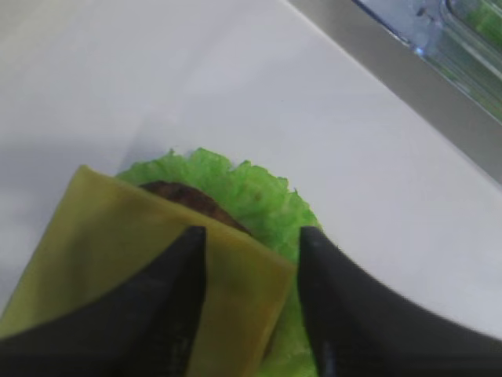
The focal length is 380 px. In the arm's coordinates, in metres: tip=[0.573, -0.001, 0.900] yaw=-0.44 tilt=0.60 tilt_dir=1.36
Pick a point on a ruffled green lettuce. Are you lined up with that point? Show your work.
Ruffled green lettuce: pixel (259, 196)
Going straight down, the gripper lands at: (258, 255)
Error right in the picture: about -0.003 m
Error up in the picture: about 0.025 m
Picture right, in the arm's axes = (cos(yaw), sin(yaw)) = (cos(-0.44), sin(-0.44)) = (0.905, -0.426)
Picture up, in the arm's axes = (-sin(yaw), cos(yaw)) = (0.426, 0.905)
Move = error right * picture right + error up * picture up = -0.003 * (0.905, -0.426) + 0.025 * (0.426, 0.905) = (0.008, 0.024) m
New position = tip + move = (0.573, -0.001) + (0.008, 0.024) = (0.581, 0.023) m
Length of the move = sqrt(0.008^2 + 0.024^2) = 0.025 m
Lined up (within 0.02 m)? 0.025 >= 0.02, so no
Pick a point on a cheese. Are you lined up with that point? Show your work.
Cheese: pixel (141, 258)
Going straight down, the gripper lands at: (258, 255)
Error right in the picture: about -0.043 m
Error up in the picture: about -0.001 m
Picture right, in the arm's axes = (cos(yaw), sin(yaw)) = (cos(-0.44), sin(-0.44)) = (0.905, -0.426)
Picture up, in the arm's axes = (-sin(yaw), cos(yaw)) = (0.426, 0.905)
Move = error right * picture right + error up * picture up = -0.043 * (0.905, -0.426) + (-0.001) * (0.426, 0.905) = (-0.039, 0.017) m
New position = tip + move = (0.573, -0.001) + (-0.039, 0.017) = (0.534, 0.016) m
Length of the move = sqrt((-0.039)^2 + 0.017^2) = 0.043 m
Lined up (within 0.02 m)? 0.043 >= 0.02, so no
